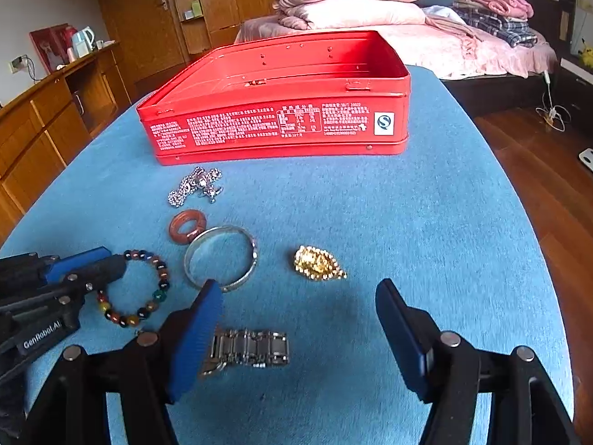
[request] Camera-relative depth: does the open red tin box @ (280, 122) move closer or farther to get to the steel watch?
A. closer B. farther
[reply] A
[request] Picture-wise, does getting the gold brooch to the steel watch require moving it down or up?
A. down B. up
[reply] A
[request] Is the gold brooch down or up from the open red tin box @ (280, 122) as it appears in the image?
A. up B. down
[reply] B
